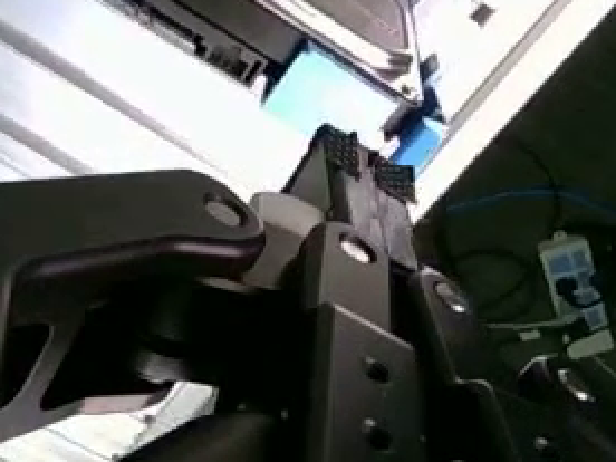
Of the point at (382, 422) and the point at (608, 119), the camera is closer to the point at (382, 422).
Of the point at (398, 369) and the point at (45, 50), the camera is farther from the point at (45, 50).
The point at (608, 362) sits 1.450m from the camera.
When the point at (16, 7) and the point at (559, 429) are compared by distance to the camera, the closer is the point at (559, 429).
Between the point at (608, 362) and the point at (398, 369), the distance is 1.452m.
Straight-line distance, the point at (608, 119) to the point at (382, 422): 1.245m.
